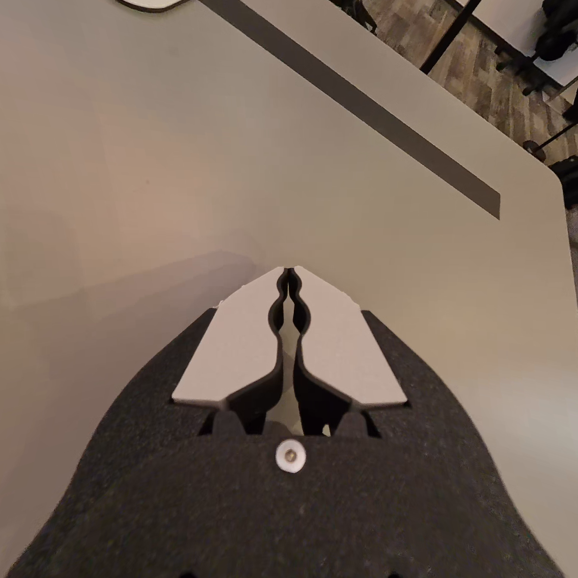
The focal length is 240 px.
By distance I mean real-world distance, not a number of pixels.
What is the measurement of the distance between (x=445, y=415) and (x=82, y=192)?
206 mm

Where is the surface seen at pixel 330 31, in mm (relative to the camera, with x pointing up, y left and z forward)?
(323, -51, 304)

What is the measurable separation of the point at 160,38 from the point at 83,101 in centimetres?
10.1

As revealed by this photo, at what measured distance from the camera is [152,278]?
5.64 inches

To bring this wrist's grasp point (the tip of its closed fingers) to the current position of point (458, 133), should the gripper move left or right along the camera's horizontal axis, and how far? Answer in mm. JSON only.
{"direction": "right", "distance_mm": 224}

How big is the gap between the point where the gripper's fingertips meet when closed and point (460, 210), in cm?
23.4

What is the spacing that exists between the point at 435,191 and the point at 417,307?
14.5 centimetres

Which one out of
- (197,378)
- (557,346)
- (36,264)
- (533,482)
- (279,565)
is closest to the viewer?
(279,565)

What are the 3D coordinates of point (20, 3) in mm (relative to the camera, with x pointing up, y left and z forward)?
(207, 195, 176)

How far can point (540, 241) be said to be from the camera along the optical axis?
0.29 m

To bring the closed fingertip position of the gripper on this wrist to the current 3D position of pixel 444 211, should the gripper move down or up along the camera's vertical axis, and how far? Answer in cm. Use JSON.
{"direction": "up", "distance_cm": 7.1}

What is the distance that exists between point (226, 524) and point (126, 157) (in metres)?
0.20

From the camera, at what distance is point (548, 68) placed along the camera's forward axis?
2757 mm

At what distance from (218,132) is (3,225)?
0.485 ft

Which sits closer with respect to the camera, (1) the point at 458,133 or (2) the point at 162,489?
(2) the point at 162,489

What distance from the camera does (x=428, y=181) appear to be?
0.26 metres

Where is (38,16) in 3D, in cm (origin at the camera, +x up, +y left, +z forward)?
(19.9, 18.3, 17.7)

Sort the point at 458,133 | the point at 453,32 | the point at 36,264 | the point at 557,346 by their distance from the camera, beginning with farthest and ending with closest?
the point at 453,32
the point at 458,133
the point at 557,346
the point at 36,264

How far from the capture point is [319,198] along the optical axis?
206mm

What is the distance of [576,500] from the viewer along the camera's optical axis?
0.18 metres

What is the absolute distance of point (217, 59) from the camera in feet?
0.73

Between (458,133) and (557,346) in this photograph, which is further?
(458,133)

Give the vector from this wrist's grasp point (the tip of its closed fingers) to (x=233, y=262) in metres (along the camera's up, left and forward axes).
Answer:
(0.008, 0.038, 0.020)

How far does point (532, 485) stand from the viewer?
0.18 m

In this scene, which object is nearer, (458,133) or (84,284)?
(84,284)

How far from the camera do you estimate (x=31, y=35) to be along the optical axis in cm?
17.0

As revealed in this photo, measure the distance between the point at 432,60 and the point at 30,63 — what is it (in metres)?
1.86
